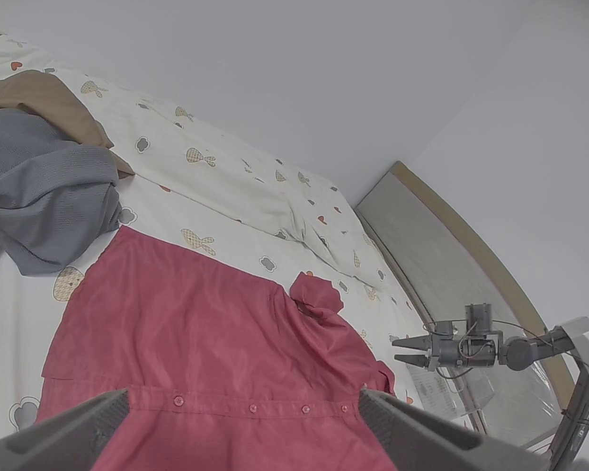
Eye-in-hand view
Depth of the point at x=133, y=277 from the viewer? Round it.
30 centimetres

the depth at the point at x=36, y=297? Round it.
19 centimetres

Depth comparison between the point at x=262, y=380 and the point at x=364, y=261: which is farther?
the point at x=364, y=261

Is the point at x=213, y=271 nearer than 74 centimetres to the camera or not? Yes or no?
yes

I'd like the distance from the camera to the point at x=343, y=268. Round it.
79 centimetres

